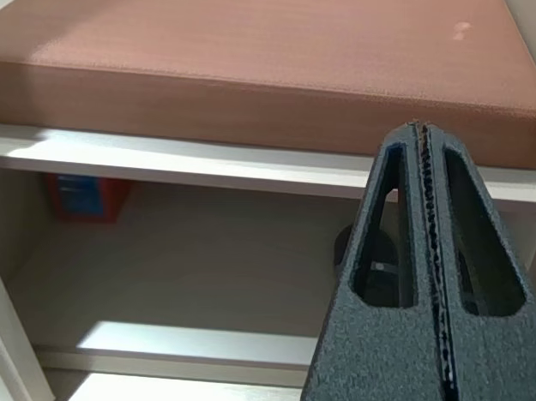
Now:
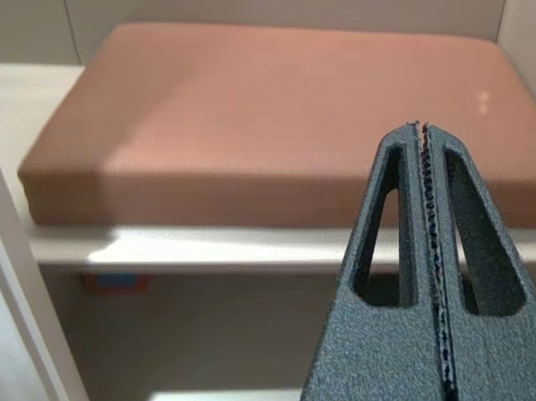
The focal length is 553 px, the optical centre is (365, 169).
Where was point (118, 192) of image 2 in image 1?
[45, 86]
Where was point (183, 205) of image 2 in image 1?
[116, 107]
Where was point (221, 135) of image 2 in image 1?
[164, 39]
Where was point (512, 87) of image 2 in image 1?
[500, 23]
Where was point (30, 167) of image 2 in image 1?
out of view
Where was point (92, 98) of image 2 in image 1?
out of view
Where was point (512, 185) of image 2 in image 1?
[474, 111]
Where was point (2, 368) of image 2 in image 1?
out of view
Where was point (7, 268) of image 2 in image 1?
out of view
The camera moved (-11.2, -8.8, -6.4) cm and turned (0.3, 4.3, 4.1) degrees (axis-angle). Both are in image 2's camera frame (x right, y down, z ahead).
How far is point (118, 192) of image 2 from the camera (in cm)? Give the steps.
Same point in image 1: (45, 86)
Lens distortion: small
Without the rotation = (45, 86) rotated by (-0.3, -4.3, -4.1) degrees = (-18, 111)
Shift in x = -18 - 118 = -136 px
Pixels from centre = -18 - 365 = -383 px
Depth = (focal length × move right - pixels from centre × move ahead) / shift = (553 × (-11.2) - (-383) × (-6.4)) / (-136) = (-6193.6 - 2451.2) / (-136) = -8644.8 / (-136) = 63.6 cm
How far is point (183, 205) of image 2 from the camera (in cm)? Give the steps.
Same point in image 1: (116, 107)
Lens distortion: small
Without the rotation = (116, 107) rotated by (-0.3, -4.3, -4.1) degrees = (61, 128)
Shift in x = 61 - 183 = -122 px
Pixels from centre = 61 - 365 = -304 px
Depth = (focal length × move right - pixels from centre × move ahead) / shift = (553 × (-11.2) - (-304) × (-6.4)) / (-122) = (-6193.6 - 1945.6) / (-122) = -8139.2 / (-122) = 66.7 cm
